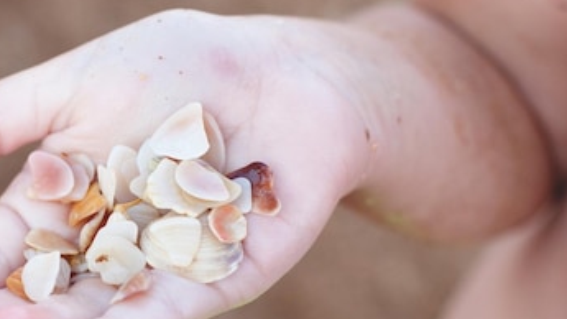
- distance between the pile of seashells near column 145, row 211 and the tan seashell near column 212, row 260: 33 mm
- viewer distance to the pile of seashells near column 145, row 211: 460 mm
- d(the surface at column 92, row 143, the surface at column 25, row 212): 25 mm
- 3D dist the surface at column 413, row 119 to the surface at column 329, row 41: 33 mm
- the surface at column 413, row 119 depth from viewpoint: 487 mm
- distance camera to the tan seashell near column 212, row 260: 434 mm
